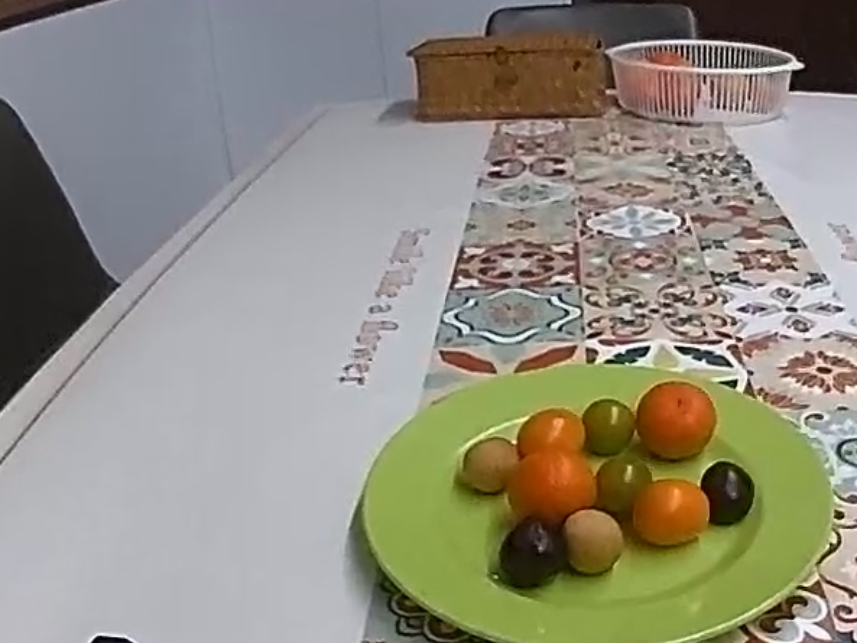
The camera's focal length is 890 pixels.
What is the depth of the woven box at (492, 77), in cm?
118.7
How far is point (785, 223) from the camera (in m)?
0.76
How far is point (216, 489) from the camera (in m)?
0.46
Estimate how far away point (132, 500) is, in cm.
45.7
